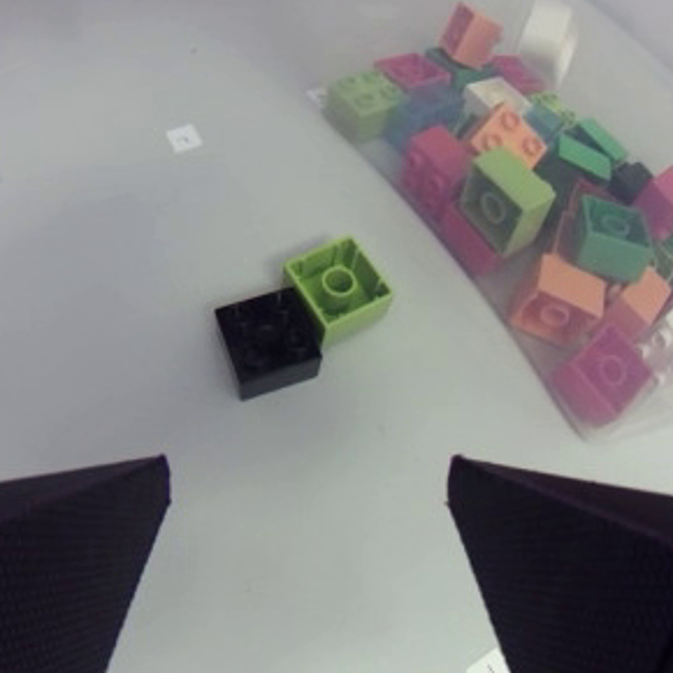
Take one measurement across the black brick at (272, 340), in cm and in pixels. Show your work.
Physical span ≈ 3.6 cm
Edges: (227, 356), (320, 325)
Span in the image = sqrt((320 - 227)^2 + (356 - 325)^2) = 98 px
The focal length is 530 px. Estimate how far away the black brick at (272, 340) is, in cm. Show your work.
Distance = focal length * physical span / span in the image = 530 * 3.6 / 98 = 19.5 cm
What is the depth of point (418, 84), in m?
0.191
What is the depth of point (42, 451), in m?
0.180
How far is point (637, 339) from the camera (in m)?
0.152
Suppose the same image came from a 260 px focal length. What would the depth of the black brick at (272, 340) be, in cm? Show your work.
Distance = focal length * physical span / span in the image = 260 * 3.6 / 98 = 9.6 cm
